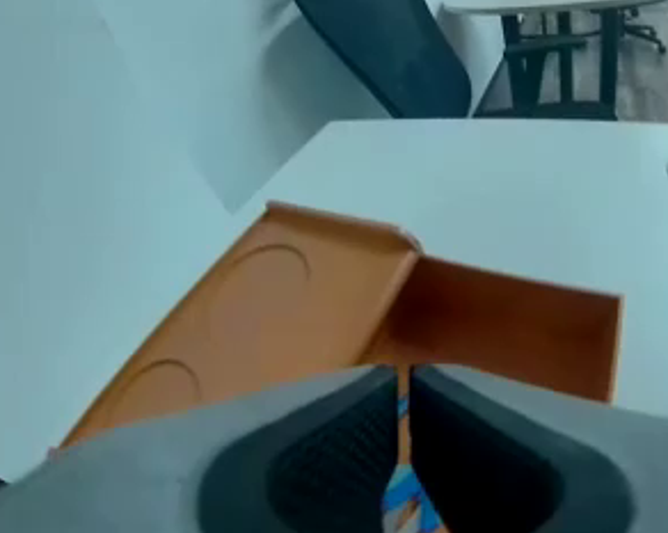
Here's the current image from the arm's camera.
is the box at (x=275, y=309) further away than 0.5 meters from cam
no

